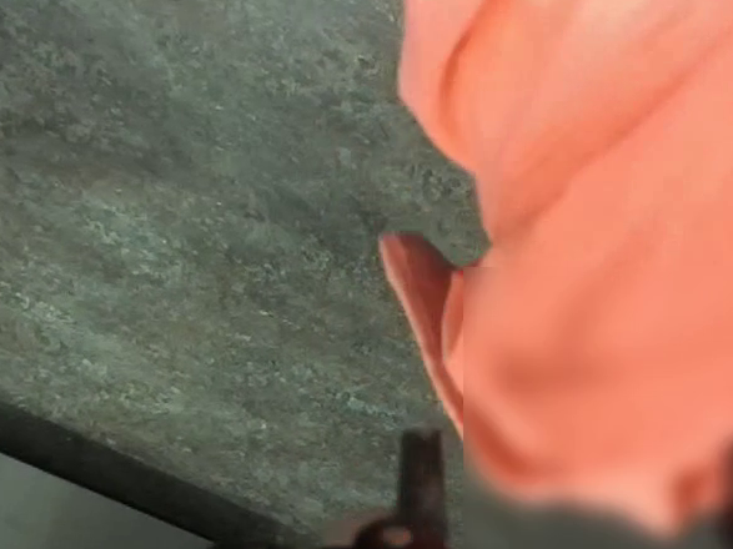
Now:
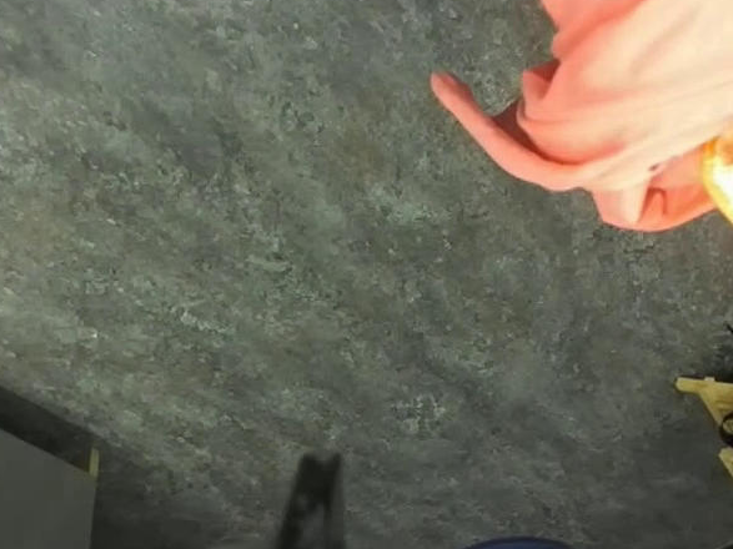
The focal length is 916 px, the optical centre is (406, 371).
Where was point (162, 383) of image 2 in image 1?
[338, 469]
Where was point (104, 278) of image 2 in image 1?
[264, 370]
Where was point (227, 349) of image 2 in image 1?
[400, 432]
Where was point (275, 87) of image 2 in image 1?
[413, 156]
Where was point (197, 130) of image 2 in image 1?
[337, 211]
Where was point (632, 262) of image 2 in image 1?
out of view
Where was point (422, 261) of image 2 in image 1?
hidden
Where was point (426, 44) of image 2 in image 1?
hidden
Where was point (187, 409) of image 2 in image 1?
[367, 493]
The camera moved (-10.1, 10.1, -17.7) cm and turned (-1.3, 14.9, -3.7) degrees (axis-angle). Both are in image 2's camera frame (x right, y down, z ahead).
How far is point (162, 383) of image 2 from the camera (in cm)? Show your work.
Same point in image 1: (338, 469)
Lens distortion: small
Corrected for the turn = (338, 469) rotated by (1.3, -14.9, 3.7) degrees = (83, 440)
Shift in x = 83 - 162 = -79 px
Pixels from centre = 83 - 406 = -323 px
Depth = (focal length * move right - pixels from centre * move ahead) / shift = (916 * (-10.1) - (-323) * (-17.7)) / (-79) = (-9251.6 - 5717.1) / (-79) = -14968.7 / (-79) = 189.5 cm
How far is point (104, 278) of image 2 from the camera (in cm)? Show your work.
Same point in image 1: (264, 370)
Lens distortion: small
Corrected for the turn = (264, 370) rotated by (1.3, -14.9, 3.7) degrees = (5, 330)
Shift in x = 5 - 104 = -99 px
Pixels from centre = 5 - 406 = -401 px
Depth = (focal length * move right - pixels from centre * move ahead) / shift = (916 * (-10.1) - (-401) * (-17.7)) / (-99) = (-9251.6 - 7097.7) / (-99) = -16349.3 / (-99) = 165.1 cm
